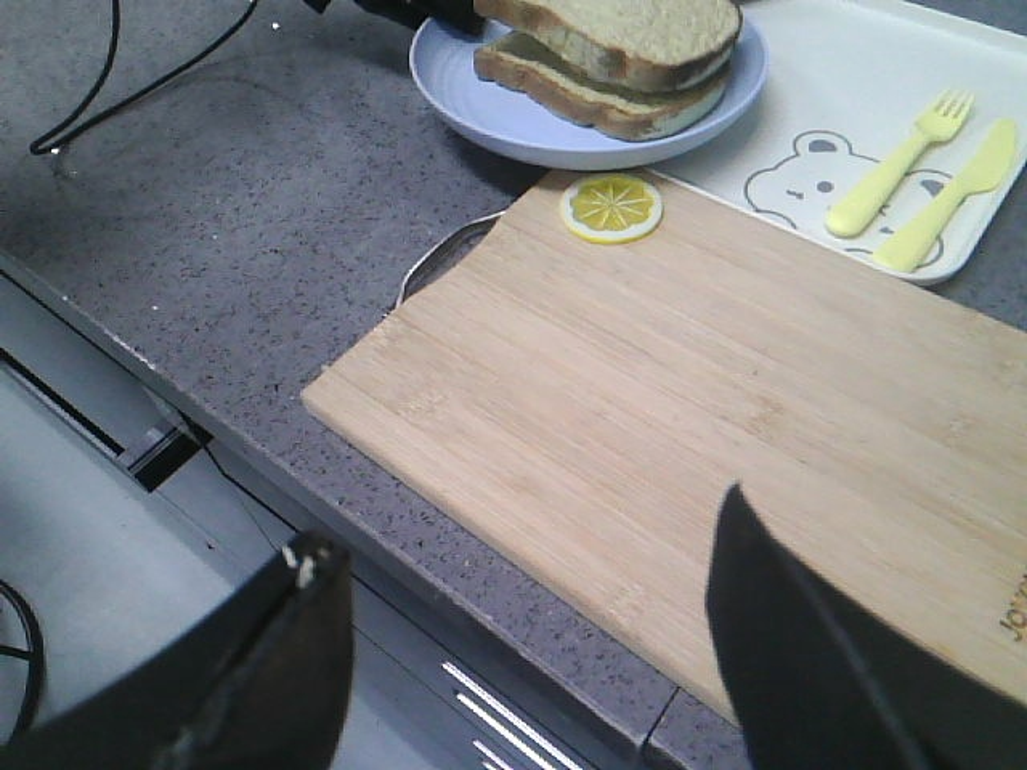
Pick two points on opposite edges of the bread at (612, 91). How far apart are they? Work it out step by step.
True span ≈ 15.4 cm
Edge pixels: (475, 71), (711, 107)
Apparent span = √((711 - 475)² + (107 - 71)²) = 239 px
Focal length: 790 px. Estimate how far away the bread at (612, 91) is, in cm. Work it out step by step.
Depth = focal length × true span / apparent span = 790 × 15.4 / 239 = 50.9 cm
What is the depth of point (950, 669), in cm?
7.5
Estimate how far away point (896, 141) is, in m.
0.497
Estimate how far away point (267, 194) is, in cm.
49.8
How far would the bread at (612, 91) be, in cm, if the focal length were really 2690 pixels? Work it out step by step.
Depth = focal length × true span / apparent span = 2690 × 15.4 / 239 = 173.3 cm
